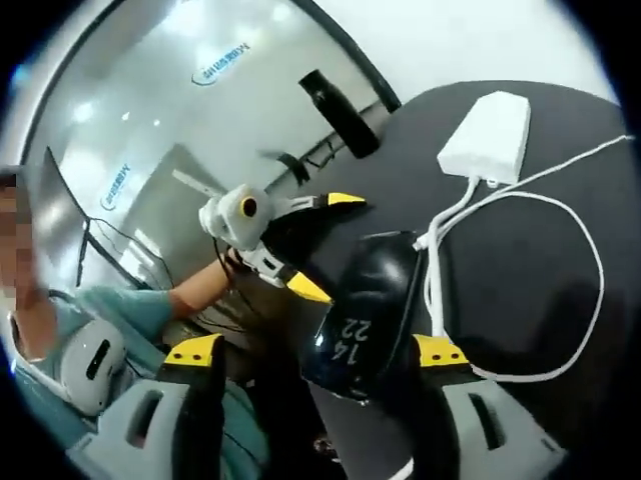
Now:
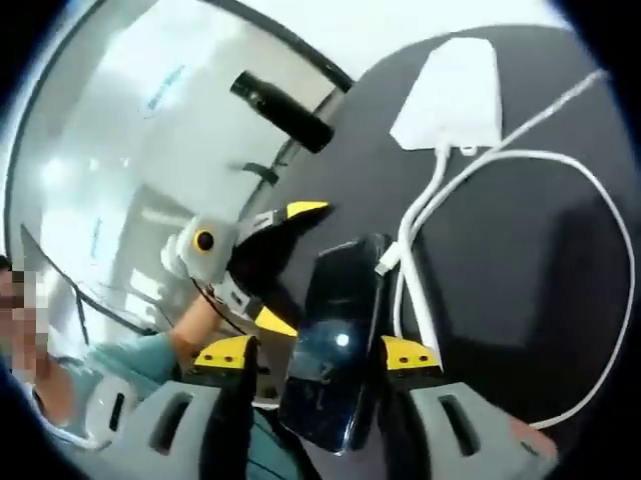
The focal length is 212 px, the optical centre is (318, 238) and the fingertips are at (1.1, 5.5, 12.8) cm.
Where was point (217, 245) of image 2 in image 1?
[259, 214]
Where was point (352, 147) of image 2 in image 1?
[396, 161]
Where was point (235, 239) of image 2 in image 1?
[272, 214]
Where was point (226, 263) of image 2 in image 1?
[262, 233]
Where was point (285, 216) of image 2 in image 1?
[326, 203]
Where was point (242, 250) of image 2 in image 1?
[277, 225]
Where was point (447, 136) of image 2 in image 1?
[478, 169]
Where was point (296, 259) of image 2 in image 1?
[331, 241]
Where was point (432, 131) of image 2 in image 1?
[468, 163]
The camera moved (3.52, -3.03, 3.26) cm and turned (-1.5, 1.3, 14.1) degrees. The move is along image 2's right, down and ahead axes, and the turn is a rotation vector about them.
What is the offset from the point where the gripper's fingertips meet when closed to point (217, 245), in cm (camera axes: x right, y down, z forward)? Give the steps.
In image 1: (259, 214)
Lens distortion: too large to triangulate
Depth by eye ≈ 22.8 cm
Right of the camera ≈ -11.8 cm
Down from the camera ≈ 0.8 cm
From the fingertips = (right, down, depth) - fingertips = (-11.8, 0.8, 22.8) - (1.1, 5.5, 12.8) = (-12.9, -4.7, 10.0) cm
Is that point where the fingertips would close? no
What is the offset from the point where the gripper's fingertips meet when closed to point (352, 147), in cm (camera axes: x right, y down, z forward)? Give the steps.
In image 1: (396, 161)
Lens distortion: too large to triangulate
Depth by eye ≈ 28.5 cm
Right of the camera ≈ 4.8 cm
Down from the camera ≈ -13.3 cm
From the fingertips = (right, down, depth) - fingertips = (4.8, -13.3, 28.5) - (1.1, 5.5, 12.8) = (3.7, -18.8, 15.7) cm
Is that point where the fingertips would close? no
